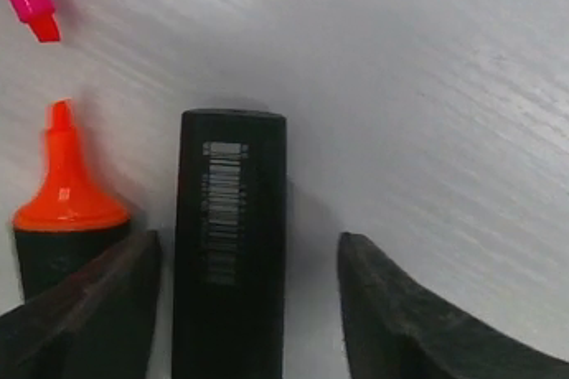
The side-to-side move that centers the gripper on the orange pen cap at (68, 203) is 0.04 meters left.
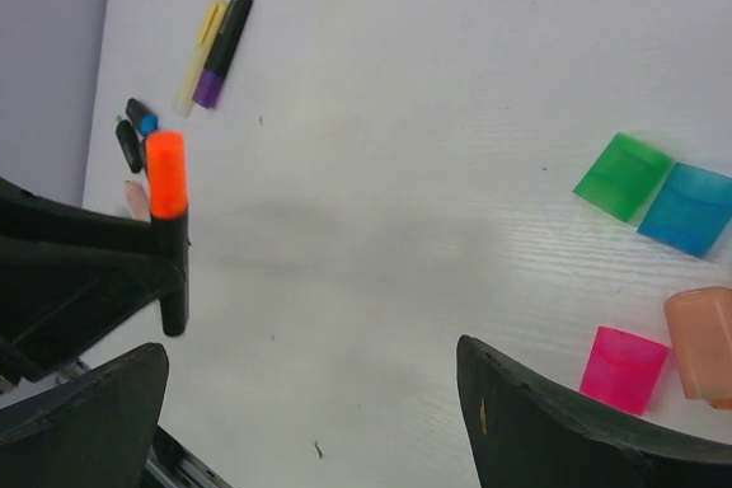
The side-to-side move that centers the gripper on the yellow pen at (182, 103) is 0.14 meters left.
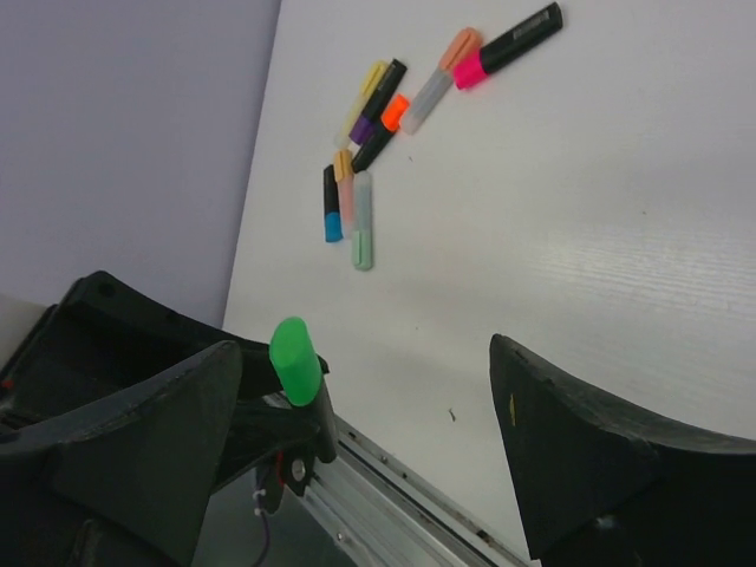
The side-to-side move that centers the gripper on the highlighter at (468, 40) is 0.09 meters right.
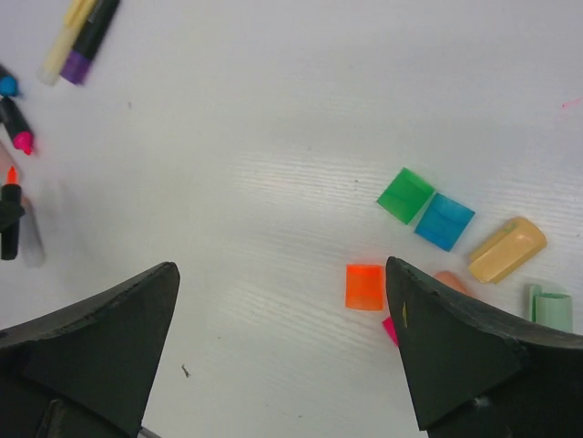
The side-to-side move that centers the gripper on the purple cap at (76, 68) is 0.23 meters left.
